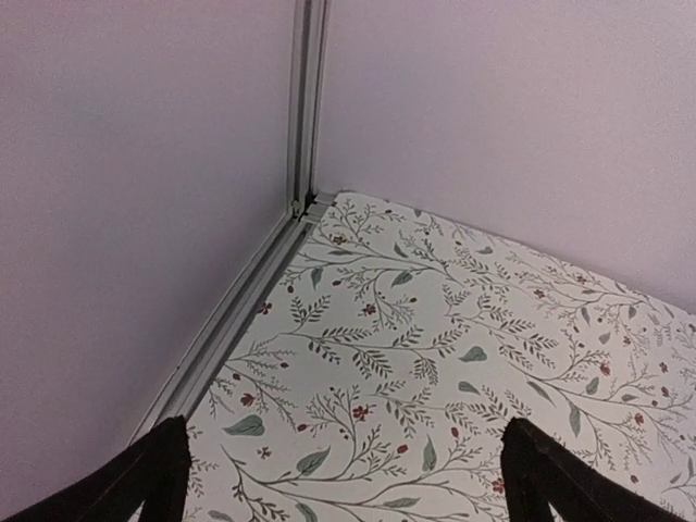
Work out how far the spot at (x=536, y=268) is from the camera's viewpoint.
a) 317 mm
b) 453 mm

b

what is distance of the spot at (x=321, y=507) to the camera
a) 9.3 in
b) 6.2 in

a

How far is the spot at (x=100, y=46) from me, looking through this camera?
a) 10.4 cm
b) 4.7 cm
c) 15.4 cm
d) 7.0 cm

c

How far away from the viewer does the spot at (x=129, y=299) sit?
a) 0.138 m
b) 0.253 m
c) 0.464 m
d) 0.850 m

b

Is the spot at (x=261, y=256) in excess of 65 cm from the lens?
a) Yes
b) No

b

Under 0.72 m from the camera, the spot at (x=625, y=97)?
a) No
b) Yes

b

